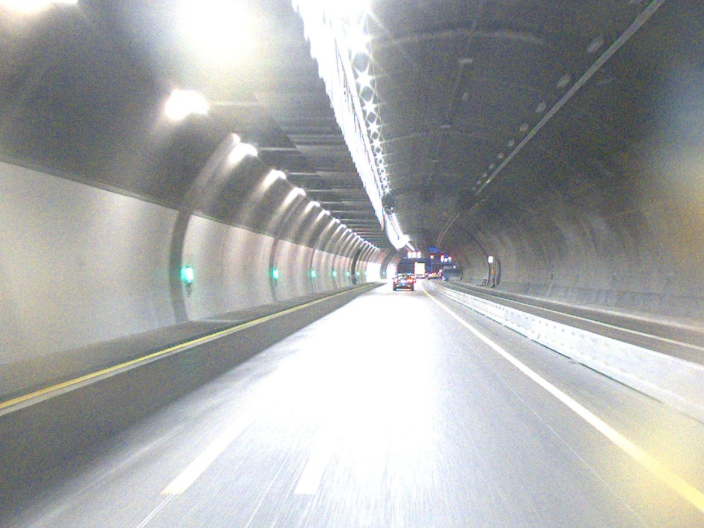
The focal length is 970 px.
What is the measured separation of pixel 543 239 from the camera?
222 ft

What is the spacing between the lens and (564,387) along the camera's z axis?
13274 millimetres

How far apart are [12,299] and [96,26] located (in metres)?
4.41

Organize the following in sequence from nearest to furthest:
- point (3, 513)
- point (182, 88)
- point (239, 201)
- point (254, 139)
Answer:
1. point (3, 513)
2. point (182, 88)
3. point (254, 139)
4. point (239, 201)

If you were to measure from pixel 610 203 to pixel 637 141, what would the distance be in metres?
10.4

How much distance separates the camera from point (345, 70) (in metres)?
28.4

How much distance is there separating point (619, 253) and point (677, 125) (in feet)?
58.9

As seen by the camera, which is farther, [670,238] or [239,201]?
[670,238]

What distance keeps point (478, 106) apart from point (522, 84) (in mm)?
6011

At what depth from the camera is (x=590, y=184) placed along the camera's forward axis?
43358 mm

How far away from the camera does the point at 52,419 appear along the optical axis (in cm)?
1070

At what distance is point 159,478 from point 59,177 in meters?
11.0

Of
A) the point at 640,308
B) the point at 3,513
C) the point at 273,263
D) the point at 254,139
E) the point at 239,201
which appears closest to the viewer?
the point at 3,513

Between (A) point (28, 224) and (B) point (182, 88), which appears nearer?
(A) point (28, 224)

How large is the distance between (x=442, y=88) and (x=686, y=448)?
28.3m

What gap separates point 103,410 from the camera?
1119 centimetres

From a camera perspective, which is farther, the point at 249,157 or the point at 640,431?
the point at 249,157

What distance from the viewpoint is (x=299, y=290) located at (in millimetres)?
58938

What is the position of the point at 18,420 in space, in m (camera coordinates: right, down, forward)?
(-3.48, 1.56, 10.38)

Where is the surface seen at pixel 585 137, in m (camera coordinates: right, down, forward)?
(9.15, -4.73, 37.34)

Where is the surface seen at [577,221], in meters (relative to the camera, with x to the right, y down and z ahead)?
(12.43, -2.22, 52.41)

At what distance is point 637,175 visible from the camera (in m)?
36.3

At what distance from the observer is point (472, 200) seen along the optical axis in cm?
7611
